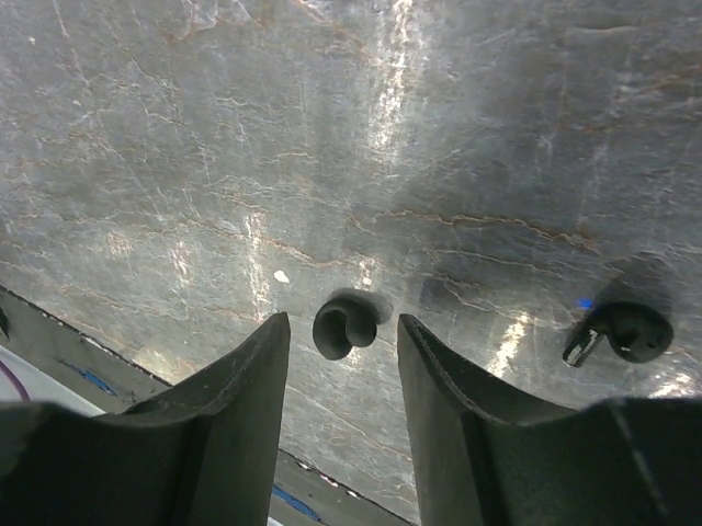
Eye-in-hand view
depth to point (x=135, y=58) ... 5.9 inches.
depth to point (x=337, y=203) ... 5.7 inches.
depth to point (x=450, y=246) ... 5.2 inches.
